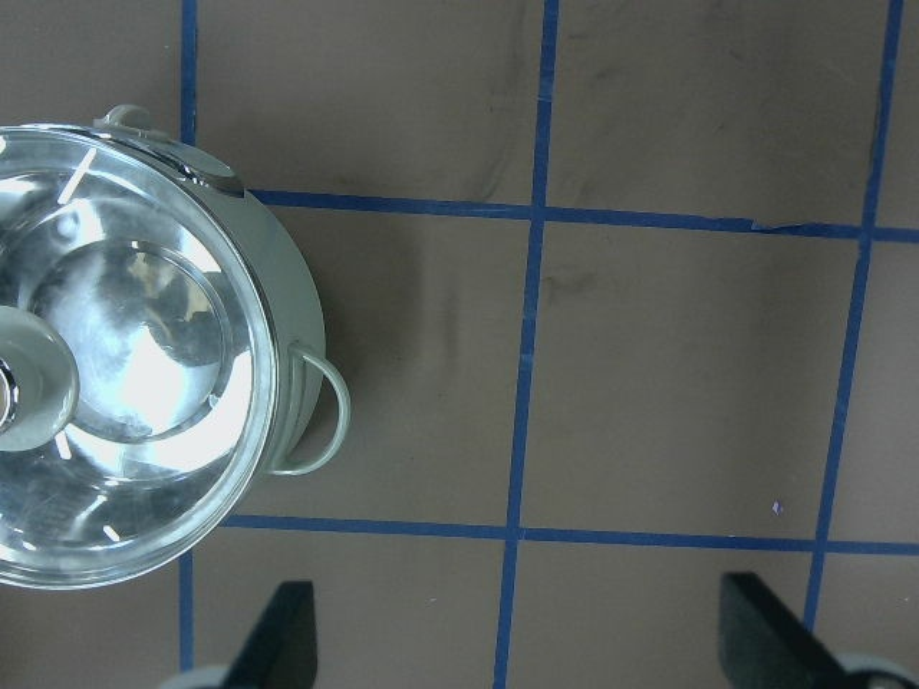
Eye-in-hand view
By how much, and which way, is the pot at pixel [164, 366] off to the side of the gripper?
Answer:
It comes to 7.9 inches left.
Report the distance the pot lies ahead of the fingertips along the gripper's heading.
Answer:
Close to 10.2 inches.
